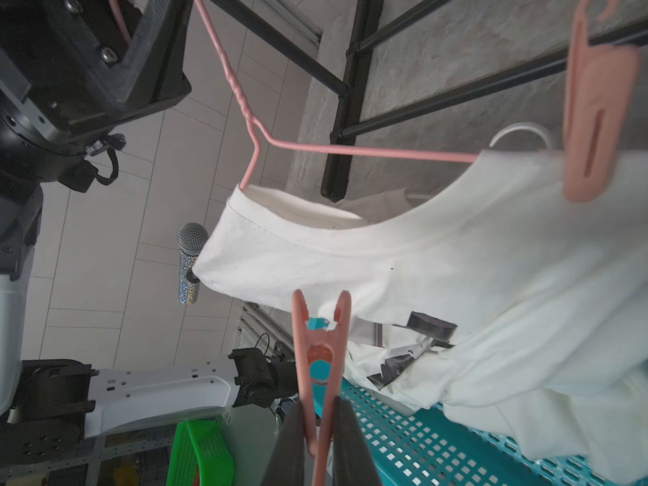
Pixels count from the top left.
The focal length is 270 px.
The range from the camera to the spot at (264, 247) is 25.7 cm.
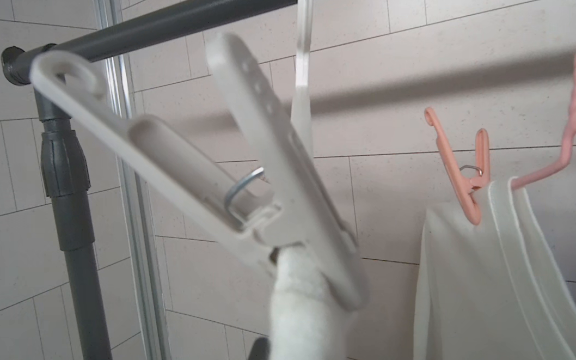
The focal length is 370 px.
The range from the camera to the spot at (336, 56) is 40.8 cm.
